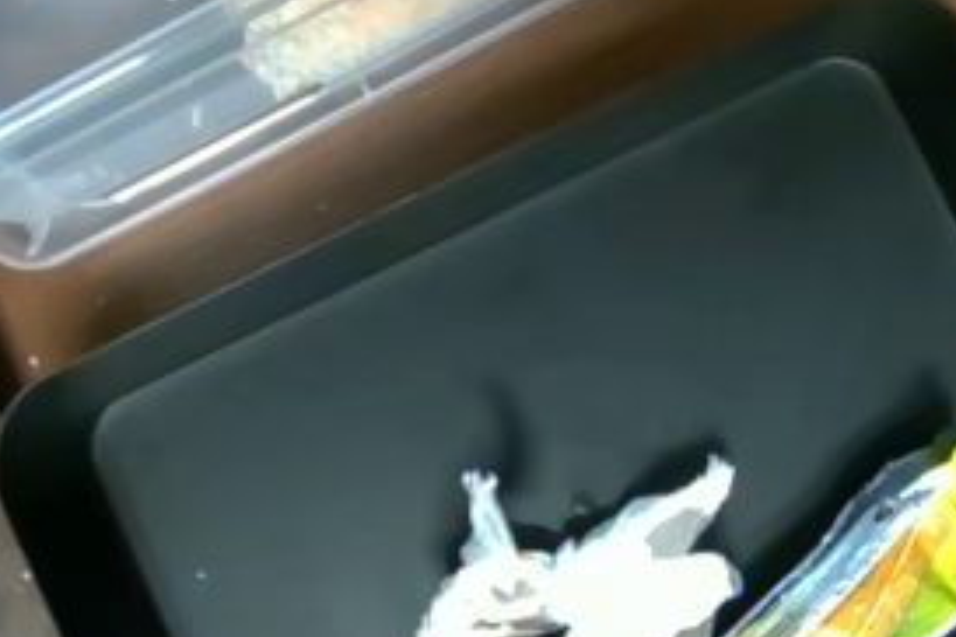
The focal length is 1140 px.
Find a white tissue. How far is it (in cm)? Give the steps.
Location: (558, 628)
Endpoints: (433, 608), (737, 590)
Span in the image = √((737 − 433)² + (608 − 590)²) = 305 px
Actual span ≈ 8.1 cm
Depth = focal length × actual span / span in the image = 1140 × 8.1 / 305 = 30.3 cm
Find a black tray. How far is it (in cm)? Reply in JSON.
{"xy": [761, 271], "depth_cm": 30.9}
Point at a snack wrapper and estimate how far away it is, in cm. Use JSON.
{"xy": [922, 551], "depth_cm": 28.7}
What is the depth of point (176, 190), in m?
0.329
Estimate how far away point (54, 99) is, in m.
0.240
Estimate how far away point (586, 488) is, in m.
0.313
